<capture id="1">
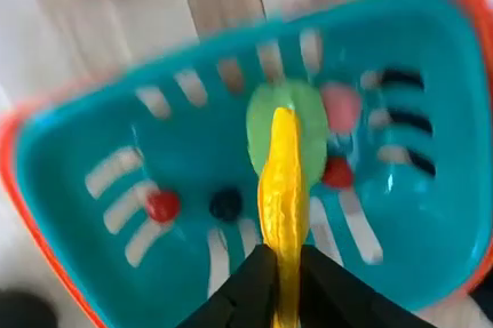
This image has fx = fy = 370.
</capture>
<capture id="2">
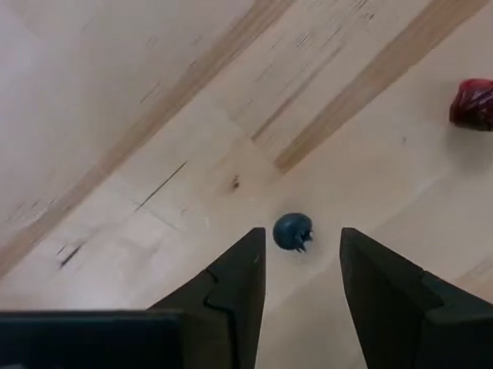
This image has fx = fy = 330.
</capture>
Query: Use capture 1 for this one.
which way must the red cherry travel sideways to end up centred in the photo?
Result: right
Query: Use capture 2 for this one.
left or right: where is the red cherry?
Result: right
